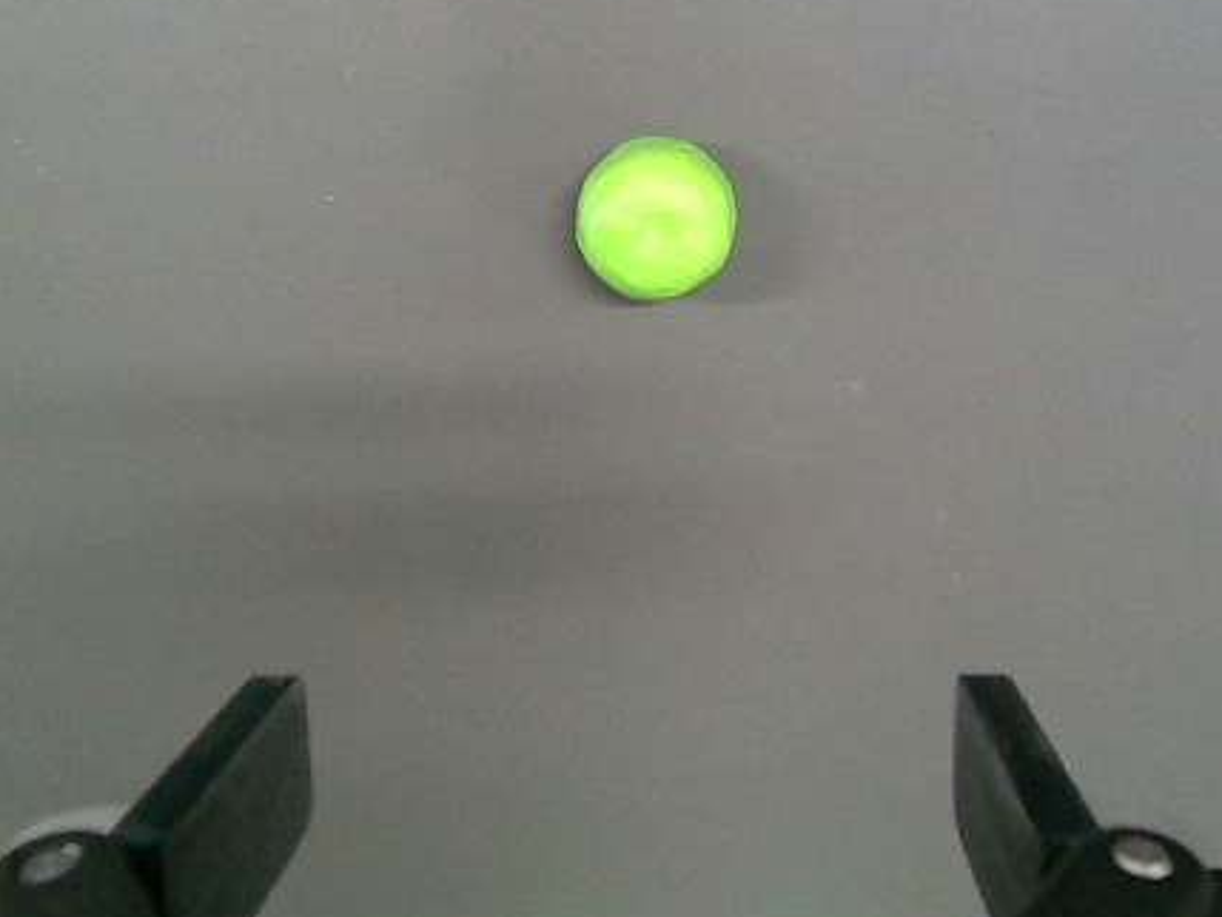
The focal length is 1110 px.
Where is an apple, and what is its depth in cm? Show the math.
Position in the image: (662, 220)
Edges: (580, 256), (728, 182)
Size in pixels = √((728 - 580)² + (256 - 182)²) = 165 px
True size ≈ 7.8 cm
Distance = focal length × true size / size in pixels = 1110 × 7.8 / 165 = 52.5 cm
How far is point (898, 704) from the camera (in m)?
0.638
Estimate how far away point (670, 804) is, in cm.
65.8
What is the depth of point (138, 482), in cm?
61.9
